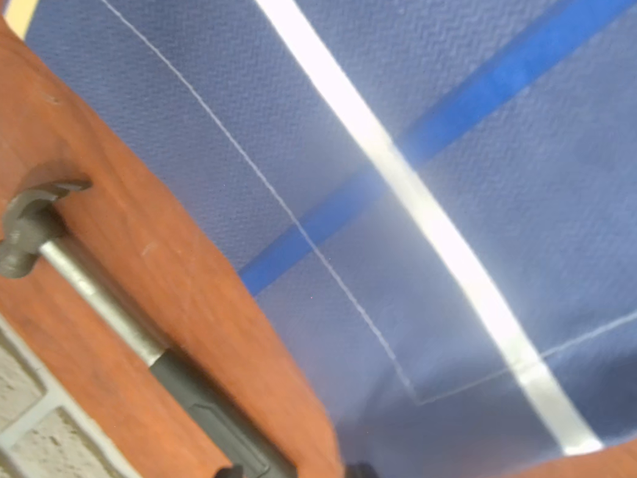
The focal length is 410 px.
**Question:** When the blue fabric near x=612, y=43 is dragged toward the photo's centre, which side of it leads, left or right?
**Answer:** left

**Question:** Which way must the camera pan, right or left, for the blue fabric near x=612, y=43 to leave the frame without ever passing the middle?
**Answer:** left

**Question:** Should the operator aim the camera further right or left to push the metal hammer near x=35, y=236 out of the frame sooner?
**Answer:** right

